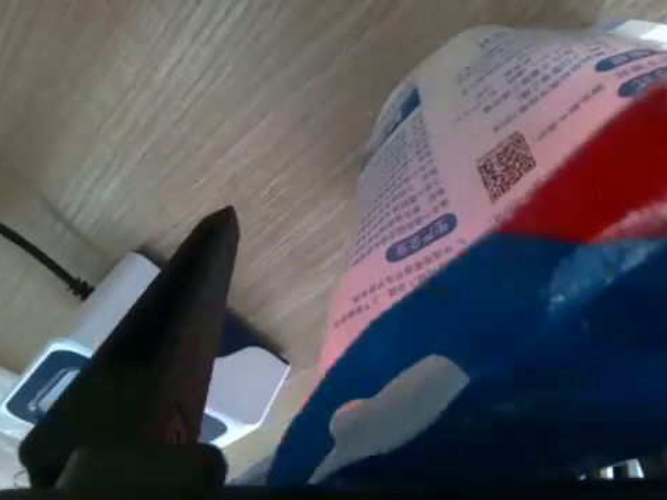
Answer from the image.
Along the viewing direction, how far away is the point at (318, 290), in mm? 237
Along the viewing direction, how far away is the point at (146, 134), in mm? 208
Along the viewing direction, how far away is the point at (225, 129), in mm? 197
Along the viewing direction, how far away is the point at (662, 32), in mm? 140
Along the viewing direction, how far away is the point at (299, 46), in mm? 171
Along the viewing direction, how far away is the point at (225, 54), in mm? 179
